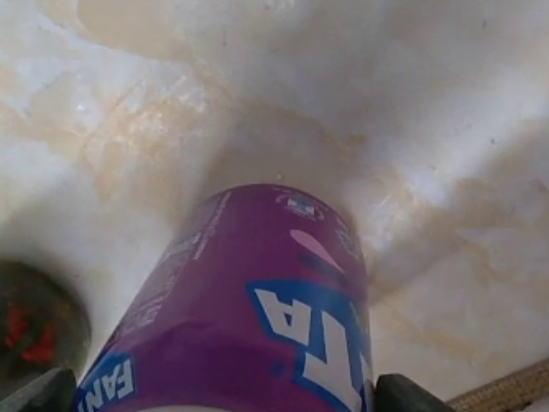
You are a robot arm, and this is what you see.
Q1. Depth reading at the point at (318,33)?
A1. 0.193 m

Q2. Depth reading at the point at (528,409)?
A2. 0.218 m

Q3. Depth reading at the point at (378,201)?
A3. 0.209 m

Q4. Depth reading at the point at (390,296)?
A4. 0.220 m

